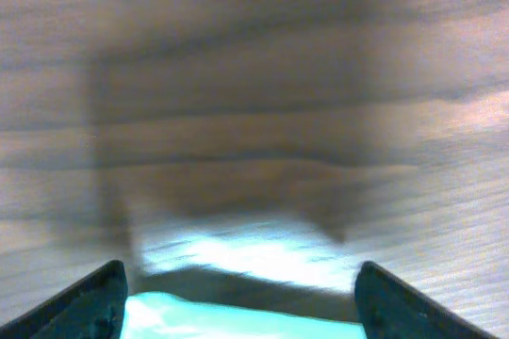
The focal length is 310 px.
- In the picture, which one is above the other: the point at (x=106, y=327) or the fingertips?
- the fingertips
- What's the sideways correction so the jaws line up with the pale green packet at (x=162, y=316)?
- 2.6 centimetres to the left
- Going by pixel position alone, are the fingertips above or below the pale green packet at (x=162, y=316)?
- above
